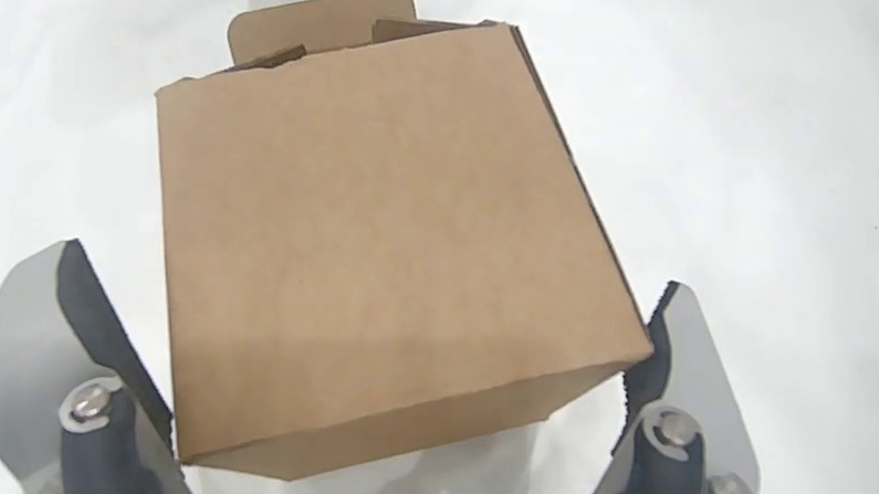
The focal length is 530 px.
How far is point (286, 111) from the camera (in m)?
0.113
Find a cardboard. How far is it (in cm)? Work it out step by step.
Pixel: (394, 267)
Edges: (165, 270), (577, 174)
Apparent span = √((577 - 165)² + (270 - 174)²) = 423 px
Real span ≈ 8.2 cm
Distance = focal length × real span / apparent span = 530 × 8.2 / 423 = 10.3 cm
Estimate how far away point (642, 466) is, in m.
0.077
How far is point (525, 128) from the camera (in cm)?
11.0
